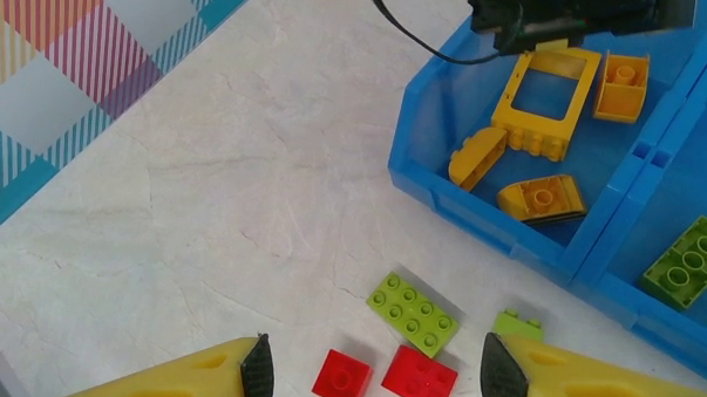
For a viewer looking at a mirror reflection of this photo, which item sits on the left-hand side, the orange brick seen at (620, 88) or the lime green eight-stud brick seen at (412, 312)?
the orange brick
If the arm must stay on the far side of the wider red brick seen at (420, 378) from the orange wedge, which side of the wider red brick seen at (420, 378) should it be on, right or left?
left
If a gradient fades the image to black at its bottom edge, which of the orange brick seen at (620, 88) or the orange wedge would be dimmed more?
the orange wedge
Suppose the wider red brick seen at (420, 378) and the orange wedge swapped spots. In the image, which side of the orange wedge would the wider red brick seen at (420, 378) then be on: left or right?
right
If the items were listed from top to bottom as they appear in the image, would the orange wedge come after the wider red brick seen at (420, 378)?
no
